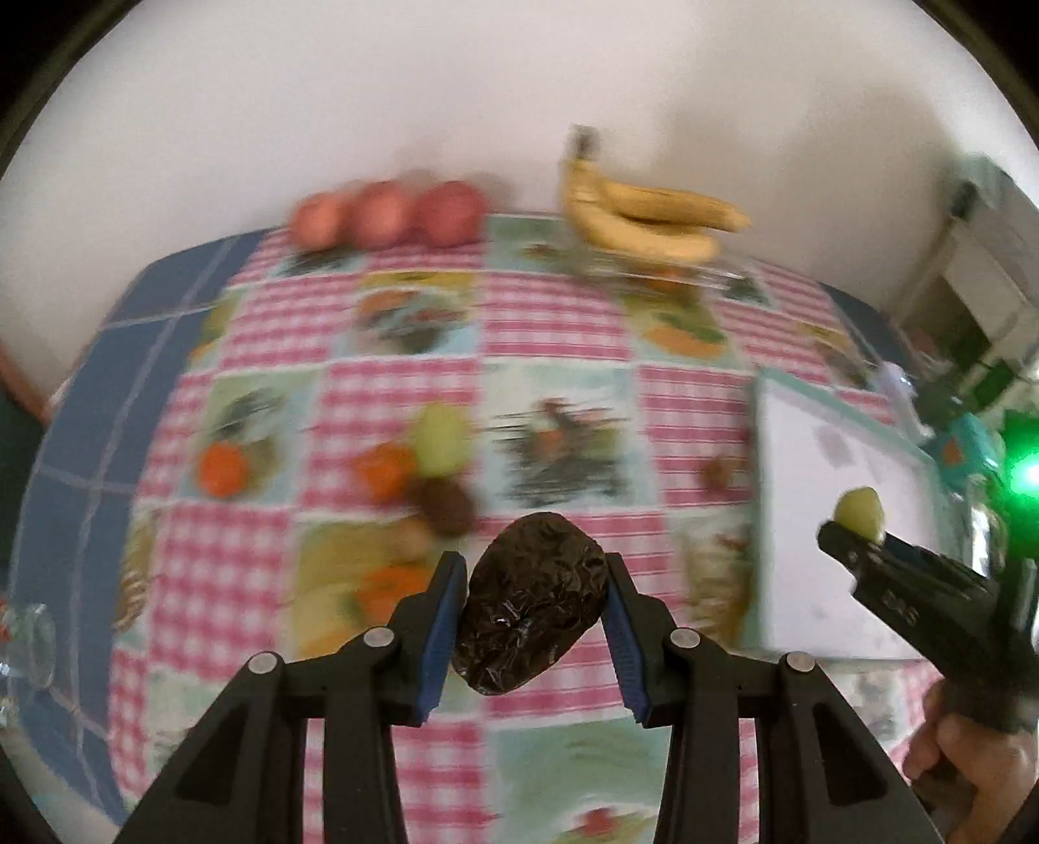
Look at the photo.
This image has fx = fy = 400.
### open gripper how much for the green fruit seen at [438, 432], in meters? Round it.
0.03

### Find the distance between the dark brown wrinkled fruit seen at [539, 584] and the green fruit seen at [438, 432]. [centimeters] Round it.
15

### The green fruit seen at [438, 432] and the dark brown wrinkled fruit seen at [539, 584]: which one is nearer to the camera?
dark brown wrinkled fruit

